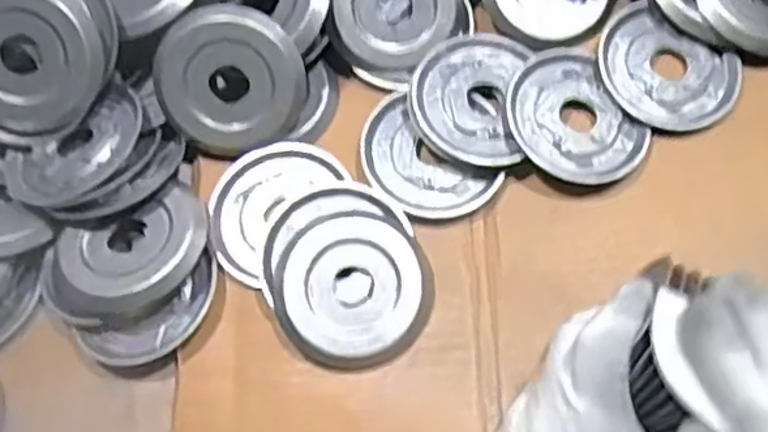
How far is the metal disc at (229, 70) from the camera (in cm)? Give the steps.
Opposite edges: (152, 78), (306, 78)
True size ≈ 9.0 cm
Size in the image = 306 − 152 = 154 px
Focal length ≈ 780 px
Distance from the camera = focal length × true size / size in the image = 780 × 9.0 / 154 = 45.6 cm
